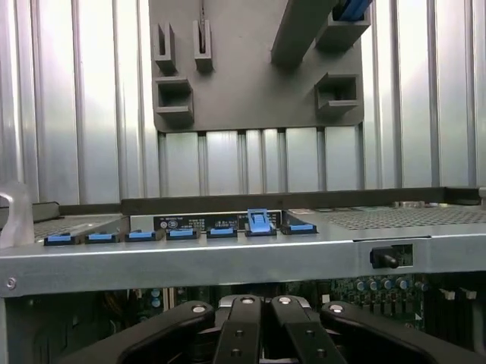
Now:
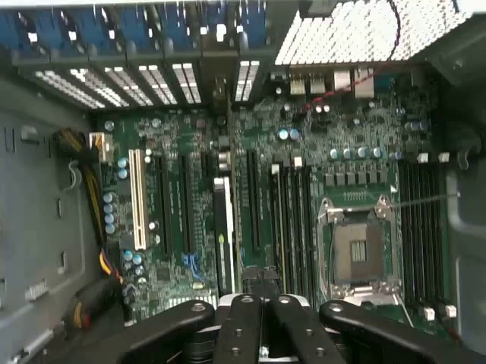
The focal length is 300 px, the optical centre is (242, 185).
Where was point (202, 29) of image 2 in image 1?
hidden
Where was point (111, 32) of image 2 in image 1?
hidden
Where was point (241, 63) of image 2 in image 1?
hidden
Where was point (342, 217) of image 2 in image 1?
hidden
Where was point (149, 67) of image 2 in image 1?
hidden
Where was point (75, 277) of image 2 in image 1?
out of view
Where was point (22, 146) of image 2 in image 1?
[72, 333]
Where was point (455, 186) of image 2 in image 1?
[481, 320]
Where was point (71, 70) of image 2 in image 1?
hidden
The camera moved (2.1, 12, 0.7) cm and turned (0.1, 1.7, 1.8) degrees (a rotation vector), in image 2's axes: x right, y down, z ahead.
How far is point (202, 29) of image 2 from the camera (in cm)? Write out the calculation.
Same point in image 1: hidden, so can't triangulate
Depth by eye ≈ 16.2 cm
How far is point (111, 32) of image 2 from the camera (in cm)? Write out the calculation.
Same point in image 1: hidden, so can't triangulate
Depth by eye ≈ 15.7 cm
